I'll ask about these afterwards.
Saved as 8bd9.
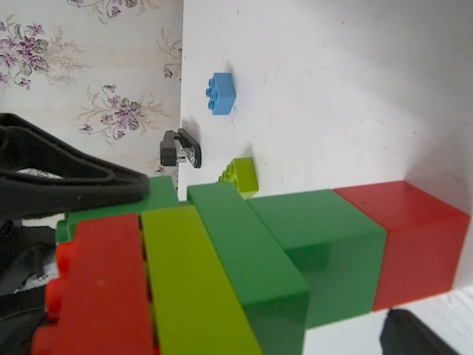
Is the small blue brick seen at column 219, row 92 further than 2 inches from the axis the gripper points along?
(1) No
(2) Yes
(1)
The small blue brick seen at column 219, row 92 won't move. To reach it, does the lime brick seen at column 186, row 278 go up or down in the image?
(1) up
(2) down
(1)
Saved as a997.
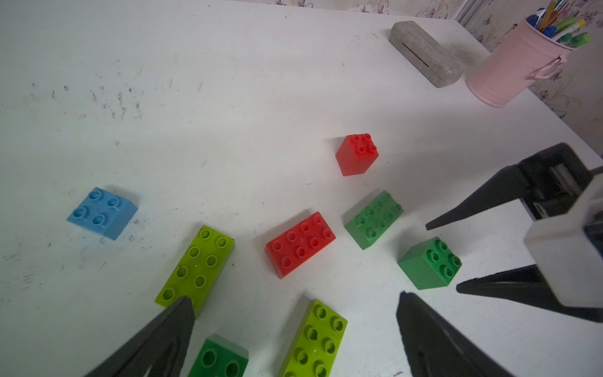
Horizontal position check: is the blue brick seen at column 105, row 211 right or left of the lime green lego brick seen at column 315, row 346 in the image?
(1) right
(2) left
(2)
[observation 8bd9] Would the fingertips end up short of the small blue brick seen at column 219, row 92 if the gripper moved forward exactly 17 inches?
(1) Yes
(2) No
(2)
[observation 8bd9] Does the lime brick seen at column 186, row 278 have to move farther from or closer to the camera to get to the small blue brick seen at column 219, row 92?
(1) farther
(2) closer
(1)
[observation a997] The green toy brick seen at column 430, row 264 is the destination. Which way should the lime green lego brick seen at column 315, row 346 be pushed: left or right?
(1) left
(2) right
(2)
